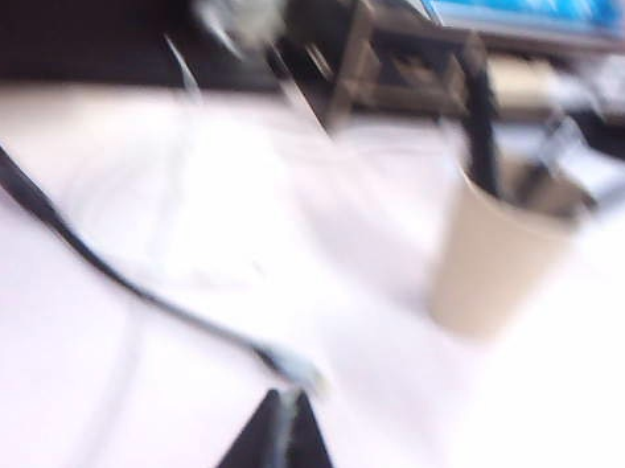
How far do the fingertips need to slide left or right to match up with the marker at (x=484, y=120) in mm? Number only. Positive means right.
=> 77
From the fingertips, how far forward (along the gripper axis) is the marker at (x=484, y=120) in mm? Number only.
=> 219
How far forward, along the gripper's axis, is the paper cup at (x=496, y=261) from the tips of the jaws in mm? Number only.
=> 173
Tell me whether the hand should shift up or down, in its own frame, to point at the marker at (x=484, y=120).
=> down
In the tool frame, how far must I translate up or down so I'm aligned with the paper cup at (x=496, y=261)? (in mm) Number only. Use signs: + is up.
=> -104
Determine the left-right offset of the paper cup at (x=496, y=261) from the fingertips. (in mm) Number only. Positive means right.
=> 80
